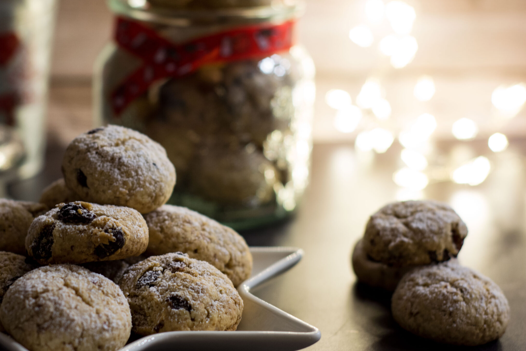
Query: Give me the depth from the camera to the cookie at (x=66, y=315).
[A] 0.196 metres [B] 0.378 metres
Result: B
